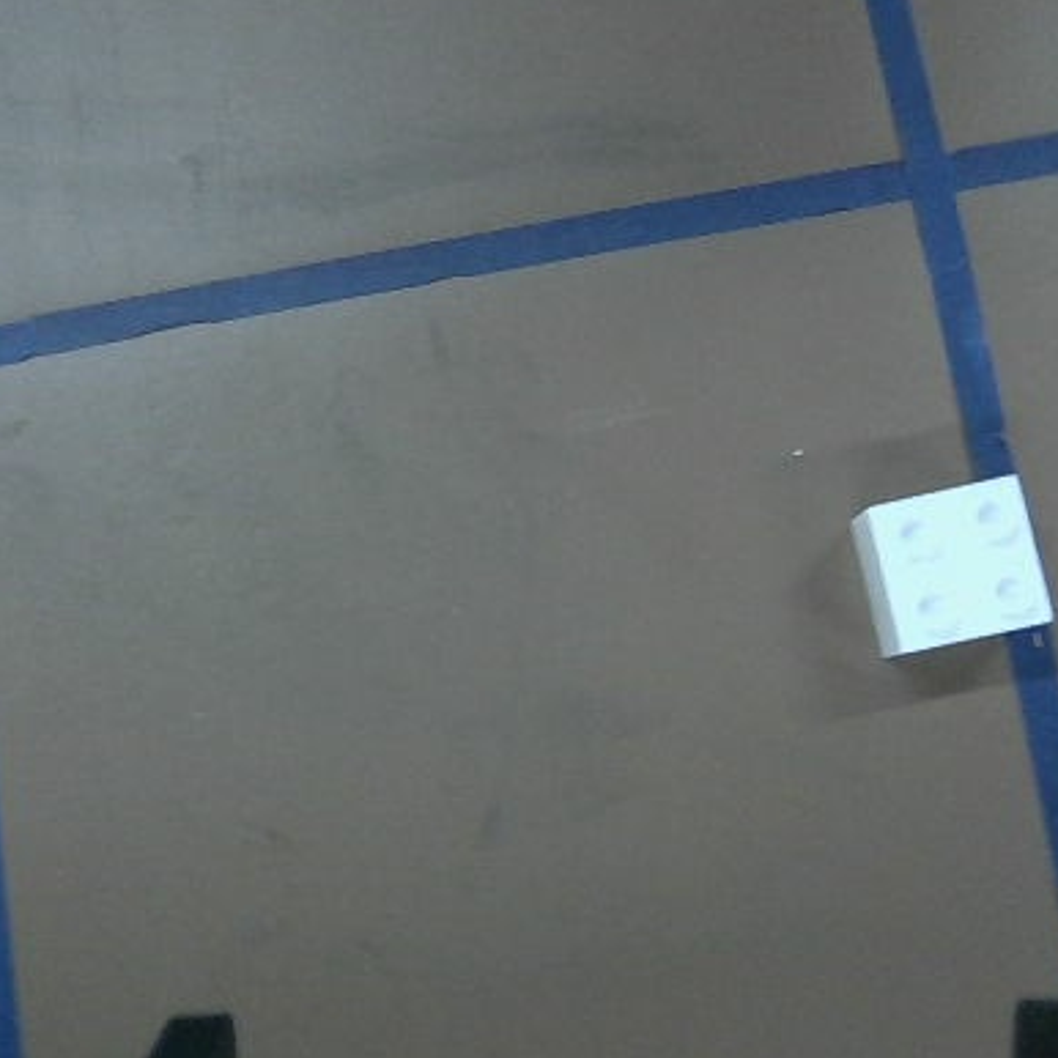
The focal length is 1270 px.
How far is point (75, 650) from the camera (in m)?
0.291
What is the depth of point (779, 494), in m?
0.290
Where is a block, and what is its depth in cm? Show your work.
Pixel: (946, 555)
Endpoints: (867, 586), (1035, 547)
Size in pixels = √((1035 − 867)² + (586 − 547)²) = 172 px
Actual size ≈ 3.5 cm
Distance from the camera = focal length × actual size / size in pixels = 1270 × 3.5 / 172 = 25.8 cm
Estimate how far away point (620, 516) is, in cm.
29.1
